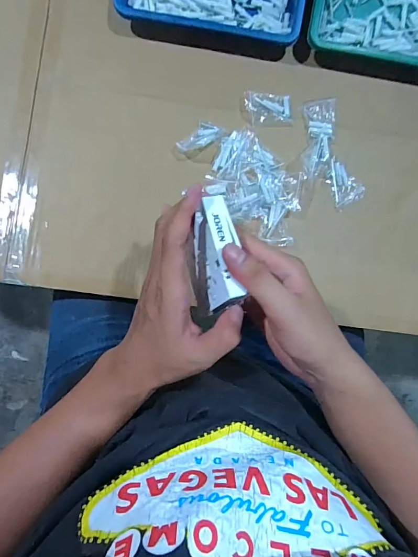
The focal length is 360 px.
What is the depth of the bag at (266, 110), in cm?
47.4
